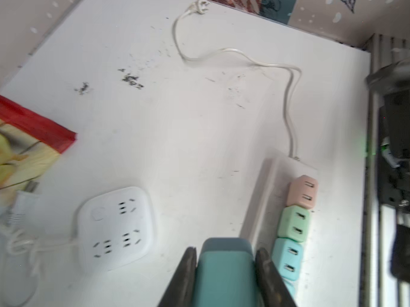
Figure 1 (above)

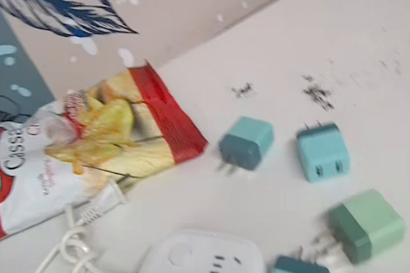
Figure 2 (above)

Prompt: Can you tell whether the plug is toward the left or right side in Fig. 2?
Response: right

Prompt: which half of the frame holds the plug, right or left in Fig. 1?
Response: right

